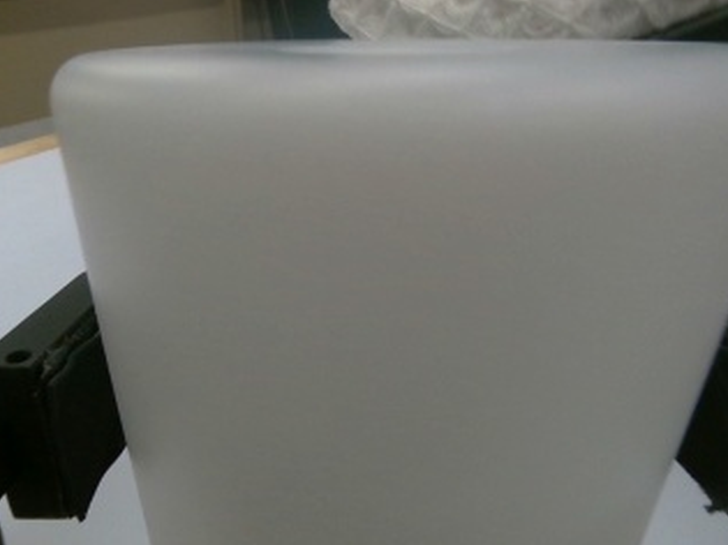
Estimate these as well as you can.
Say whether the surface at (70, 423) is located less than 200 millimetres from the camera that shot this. yes
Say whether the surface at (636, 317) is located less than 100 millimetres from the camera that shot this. yes
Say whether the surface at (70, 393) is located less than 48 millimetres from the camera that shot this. no
